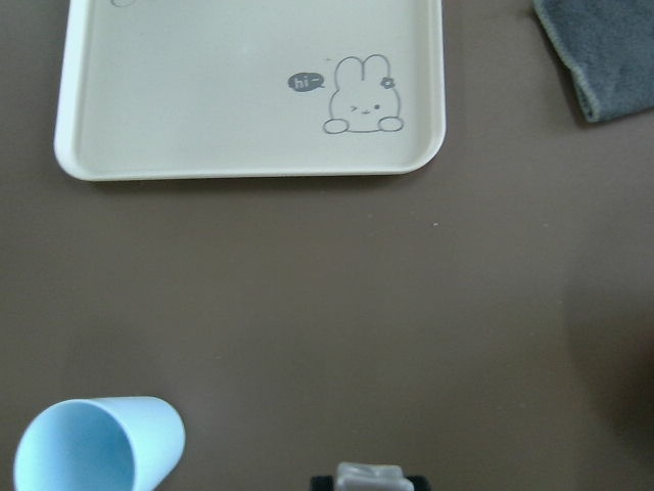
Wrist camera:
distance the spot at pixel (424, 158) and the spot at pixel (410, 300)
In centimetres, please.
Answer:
about 10.2 centimeters
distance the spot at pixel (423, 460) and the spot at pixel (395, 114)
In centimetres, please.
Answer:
about 24.6 centimeters
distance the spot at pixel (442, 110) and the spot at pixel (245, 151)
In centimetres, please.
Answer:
about 15.1 centimeters
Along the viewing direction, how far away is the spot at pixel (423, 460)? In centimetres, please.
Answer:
about 31.5 centimeters
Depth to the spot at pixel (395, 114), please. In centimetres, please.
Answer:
about 35.5 centimeters
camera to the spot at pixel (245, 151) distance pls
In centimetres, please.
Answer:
about 36.8 centimeters
